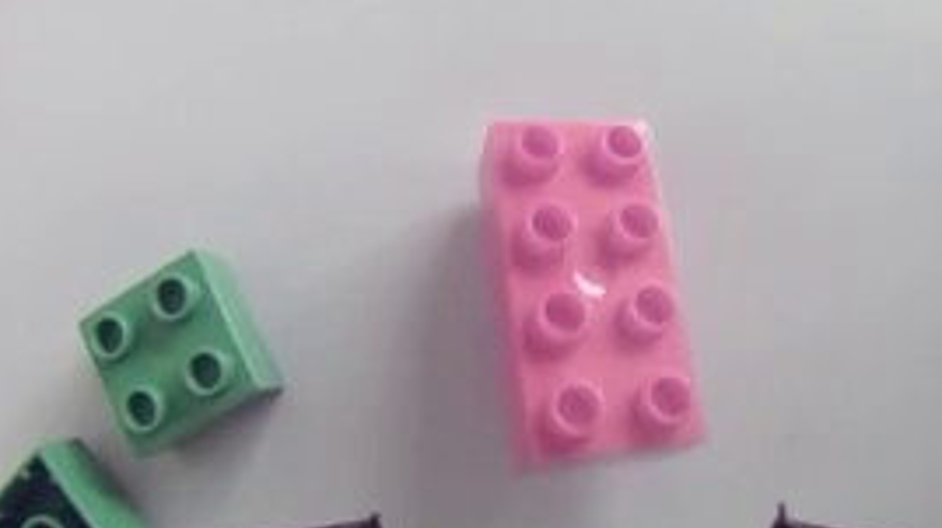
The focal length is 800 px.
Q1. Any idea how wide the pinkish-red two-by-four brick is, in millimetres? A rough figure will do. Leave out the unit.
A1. 33

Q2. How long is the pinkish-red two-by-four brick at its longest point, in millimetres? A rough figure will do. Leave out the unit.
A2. 63

